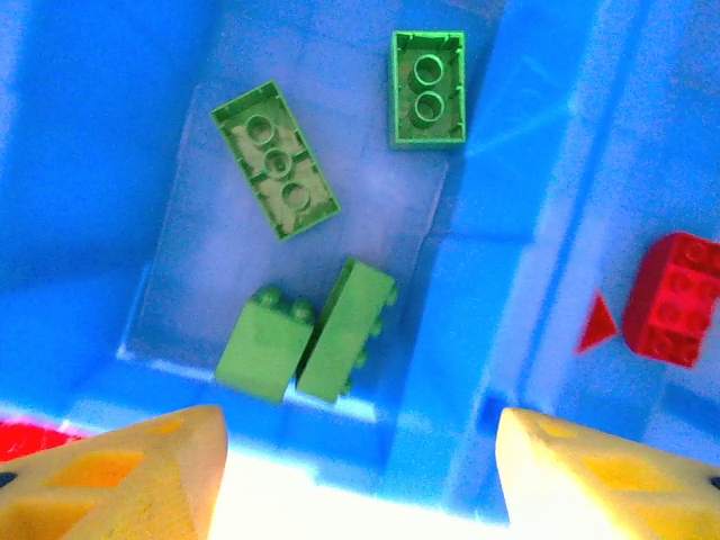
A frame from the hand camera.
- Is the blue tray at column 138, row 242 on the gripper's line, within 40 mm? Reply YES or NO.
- NO
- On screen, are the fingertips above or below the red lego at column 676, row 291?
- Below
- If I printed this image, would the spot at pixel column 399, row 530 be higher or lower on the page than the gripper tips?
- Lower
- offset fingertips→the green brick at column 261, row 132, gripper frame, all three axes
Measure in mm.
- Left 45 mm / up 39 mm / forward 133 mm
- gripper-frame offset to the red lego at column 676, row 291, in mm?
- Right 152 mm / down 33 mm / forward 118 mm
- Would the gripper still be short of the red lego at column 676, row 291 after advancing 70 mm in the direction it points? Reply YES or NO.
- YES
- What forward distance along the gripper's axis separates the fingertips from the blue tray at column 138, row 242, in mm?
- 109 mm
